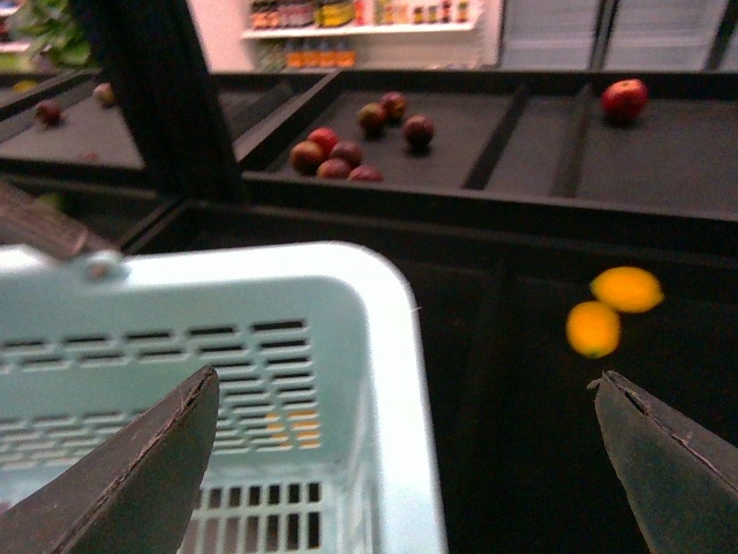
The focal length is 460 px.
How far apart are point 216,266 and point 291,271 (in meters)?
0.03

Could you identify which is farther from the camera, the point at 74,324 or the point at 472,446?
the point at 472,446

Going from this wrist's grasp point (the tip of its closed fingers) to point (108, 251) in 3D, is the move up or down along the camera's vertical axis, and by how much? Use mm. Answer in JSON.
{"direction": "up", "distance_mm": 36}

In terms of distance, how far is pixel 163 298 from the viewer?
7.77 inches

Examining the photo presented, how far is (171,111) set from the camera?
0.86 metres

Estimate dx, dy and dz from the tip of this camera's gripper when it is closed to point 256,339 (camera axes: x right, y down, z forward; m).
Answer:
(-0.061, 0.004, 0.115)

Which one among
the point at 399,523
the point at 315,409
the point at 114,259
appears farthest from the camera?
the point at 315,409

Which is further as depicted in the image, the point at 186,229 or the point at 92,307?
the point at 186,229

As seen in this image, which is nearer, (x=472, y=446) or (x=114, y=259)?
(x=114, y=259)

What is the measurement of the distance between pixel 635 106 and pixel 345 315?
1.20 meters

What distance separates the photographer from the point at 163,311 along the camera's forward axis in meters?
0.20

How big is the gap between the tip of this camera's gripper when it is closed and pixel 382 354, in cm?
6.7

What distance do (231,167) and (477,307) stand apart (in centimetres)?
57.0

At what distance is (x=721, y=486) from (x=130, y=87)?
1.00m

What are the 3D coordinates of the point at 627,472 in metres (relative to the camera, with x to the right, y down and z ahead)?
(0.051, 0.037, 0.089)

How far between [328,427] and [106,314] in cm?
14.2

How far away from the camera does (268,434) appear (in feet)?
0.96

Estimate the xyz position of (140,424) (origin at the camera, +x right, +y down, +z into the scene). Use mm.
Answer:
(-39, 24, 78)

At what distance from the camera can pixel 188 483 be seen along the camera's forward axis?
3.41 inches

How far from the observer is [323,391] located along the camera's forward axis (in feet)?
0.81

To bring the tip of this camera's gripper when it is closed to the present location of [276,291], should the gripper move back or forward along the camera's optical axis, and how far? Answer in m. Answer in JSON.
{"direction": "forward", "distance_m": 0.096}

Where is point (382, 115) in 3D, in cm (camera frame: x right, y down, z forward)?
(3.5, -44.9, 123.7)

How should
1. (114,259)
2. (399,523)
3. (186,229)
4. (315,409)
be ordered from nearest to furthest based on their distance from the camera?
(399,523), (114,259), (315,409), (186,229)

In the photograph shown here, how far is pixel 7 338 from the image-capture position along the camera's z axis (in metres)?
0.21

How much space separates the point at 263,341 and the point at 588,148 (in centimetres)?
105.7

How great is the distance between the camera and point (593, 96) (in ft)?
4.12

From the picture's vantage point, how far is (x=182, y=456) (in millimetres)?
82
